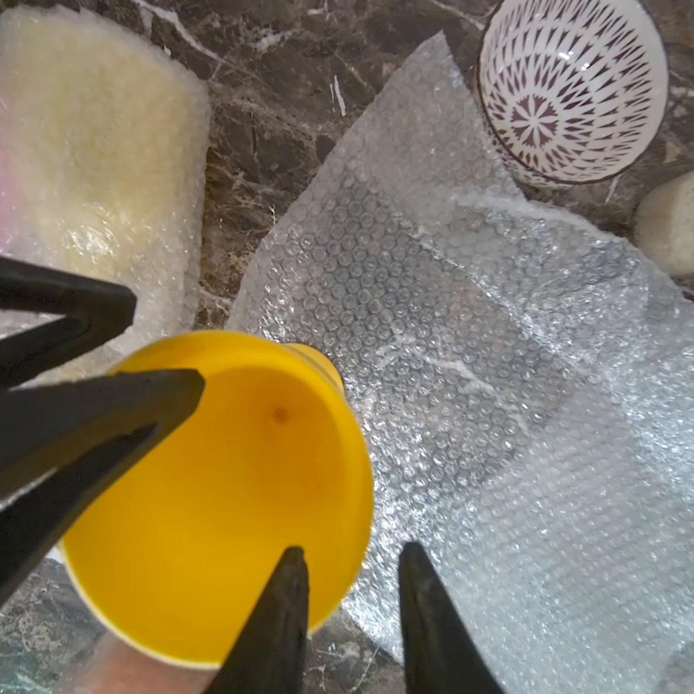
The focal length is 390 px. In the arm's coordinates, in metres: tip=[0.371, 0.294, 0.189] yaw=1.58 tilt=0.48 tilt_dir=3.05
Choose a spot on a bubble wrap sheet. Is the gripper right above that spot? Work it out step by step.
Bubble wrap sheet: pixel (626, 485)
Where the gripper would land: (339, 428)
Offset right in the picture ≈ 0.208 m
Offset up in the picture ≈ -0.038 m
Picture right, in the arm's axes = (cos(yaw), sin(yaw)) = (cos(1.58), sin(1.58)) = (-0.009, 1.000)
Picture up, in the arm's axes = (-sin(yaw), cos(yaw)) = (-1.000, -0.009)
Move = offset right × picture right + offset up × picture up = 0.208 × (-0.009, 1.000) + (-0.038) × (-1.000, -0.009) = (0.036, 0.208) m
Target = tip + move = (0.371, 0.294) + (0.036, 0.208) = (0.407, 0.502) m
Length of the move = √(0.036² + 0.208²) = 0.211 m
Lined up (within 0.02 m)? 0.211 ≥ 0.02, so no
